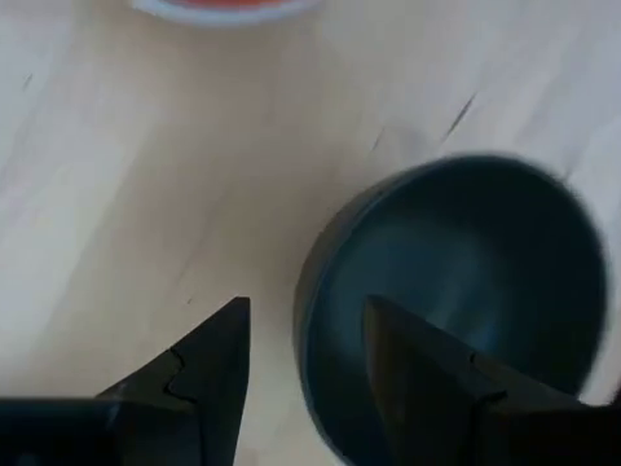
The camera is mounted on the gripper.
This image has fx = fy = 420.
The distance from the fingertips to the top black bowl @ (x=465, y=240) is sixteen centimetres.
